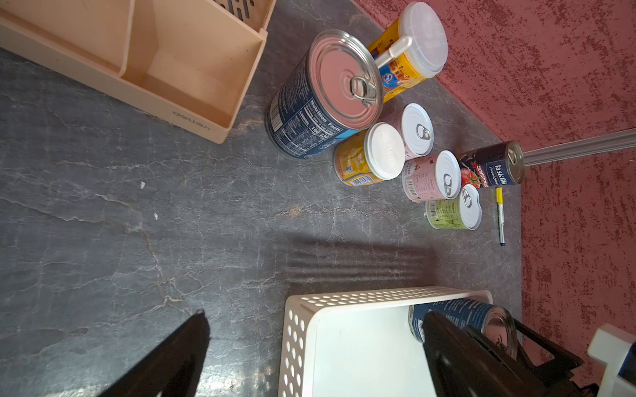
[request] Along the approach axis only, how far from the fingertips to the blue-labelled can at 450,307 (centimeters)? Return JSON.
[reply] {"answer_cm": 15.6}
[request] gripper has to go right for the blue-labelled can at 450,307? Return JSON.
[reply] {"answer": true}
